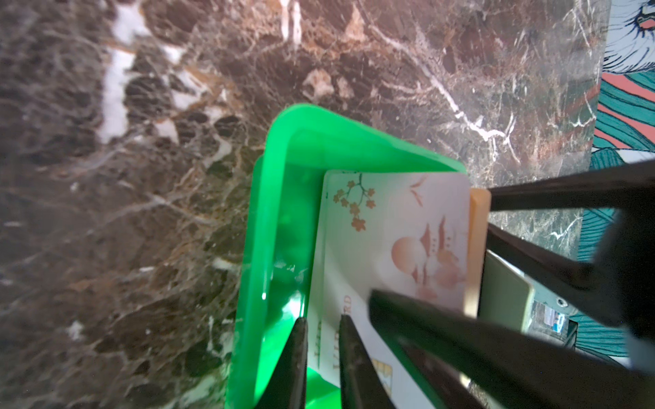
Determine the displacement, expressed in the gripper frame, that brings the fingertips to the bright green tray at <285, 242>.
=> left: 15 millimeters, up: 26 millimeters and forward: 21 millimeters
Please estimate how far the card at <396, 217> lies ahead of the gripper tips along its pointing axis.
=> 14 millimeters
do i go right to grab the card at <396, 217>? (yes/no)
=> yes
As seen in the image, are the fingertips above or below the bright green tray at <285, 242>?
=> below
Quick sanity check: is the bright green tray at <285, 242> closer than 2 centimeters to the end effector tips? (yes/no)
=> no
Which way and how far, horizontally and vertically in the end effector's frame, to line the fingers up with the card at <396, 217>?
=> right: 30 millimeters and up: 41 millimeters
